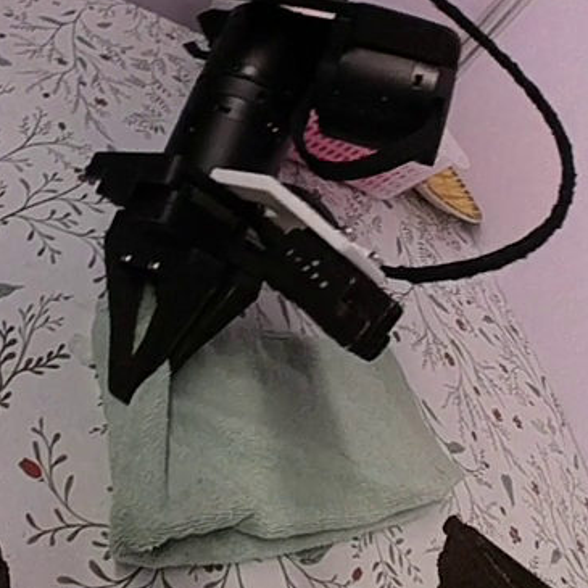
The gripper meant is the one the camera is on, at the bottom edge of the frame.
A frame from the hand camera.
Operator: In this image, is the green towel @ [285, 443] less than 110 mm from the tips of the fingers?
Robot: No
